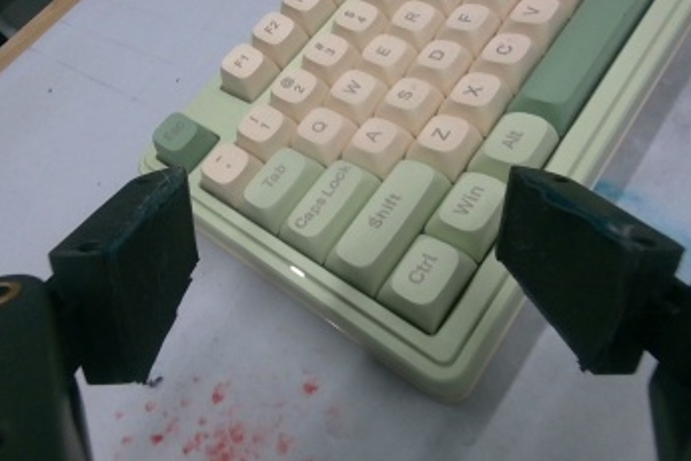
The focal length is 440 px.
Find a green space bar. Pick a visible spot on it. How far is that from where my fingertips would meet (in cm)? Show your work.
Where the fingertips would meet: pixel (344, 204), depth ≈ 10.8 cm
Green space bar: pixel (563, 77), depth ≈ 12.9 cm
Forward = object depth - fingertip depth = 12.9 - 10.8 = 2.1 cm
Right of the fingertips ≈ 6.6 cm
Down from the fingertips ≈ -3.9 cm
Straight-line distance = √(forward² + right² + down²) = √(2.1² + 6.6² + (-3.9)²) = 7.9 cm
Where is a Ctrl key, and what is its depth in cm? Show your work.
Pixel: (431, 275)
Edge pixels: (403, 318), (451, 246)
Apparent size = √((451 - 403)² + (318 - 246)²) = 87 px
Physical size ≈ 2.2 cm
Depth = focal length · physical size / apparent size = 440 · 2.2 / 87 = 11.1 cm
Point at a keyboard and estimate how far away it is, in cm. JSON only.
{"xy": [399, 87], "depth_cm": 14.5}
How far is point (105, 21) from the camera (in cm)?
30.7
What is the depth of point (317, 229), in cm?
12.7
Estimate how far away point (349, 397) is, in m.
0.13
